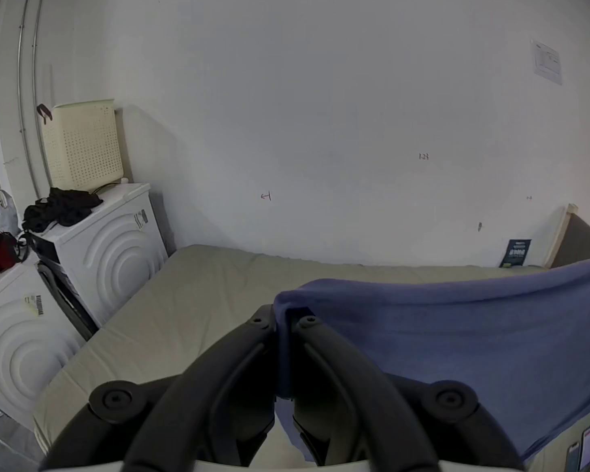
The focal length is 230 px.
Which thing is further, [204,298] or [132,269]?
[132,269]

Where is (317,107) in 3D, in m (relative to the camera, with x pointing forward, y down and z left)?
(0.749, -0.466, -0.090)

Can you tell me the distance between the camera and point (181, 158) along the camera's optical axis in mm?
982

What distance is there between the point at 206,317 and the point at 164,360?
21.3 cm

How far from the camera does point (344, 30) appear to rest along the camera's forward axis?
573 millimetres

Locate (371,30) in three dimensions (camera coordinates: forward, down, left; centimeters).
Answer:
(55.2, -70.1, -28.6)

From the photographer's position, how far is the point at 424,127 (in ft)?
2.28

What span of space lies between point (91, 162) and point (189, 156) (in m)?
0.53

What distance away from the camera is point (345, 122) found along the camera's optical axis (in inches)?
29.73

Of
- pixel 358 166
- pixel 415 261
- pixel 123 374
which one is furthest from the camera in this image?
pixel 415 261

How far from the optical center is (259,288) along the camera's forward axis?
861 mm

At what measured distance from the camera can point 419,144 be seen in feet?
2.40

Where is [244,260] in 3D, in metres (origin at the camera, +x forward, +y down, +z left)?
(1.016, 0.115, 0.225)

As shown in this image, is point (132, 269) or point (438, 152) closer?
point (438, 152)

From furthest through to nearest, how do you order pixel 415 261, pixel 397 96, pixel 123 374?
pixel 415 261 → pixel 397 96 → pixel 123 374

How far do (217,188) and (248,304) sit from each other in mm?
558

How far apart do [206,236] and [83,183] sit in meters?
0.71

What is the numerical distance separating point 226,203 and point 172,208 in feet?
1.21

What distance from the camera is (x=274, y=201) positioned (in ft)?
3.23

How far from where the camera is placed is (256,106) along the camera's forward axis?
78.9cm

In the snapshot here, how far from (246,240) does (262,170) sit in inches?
14.96

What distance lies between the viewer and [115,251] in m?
0.81
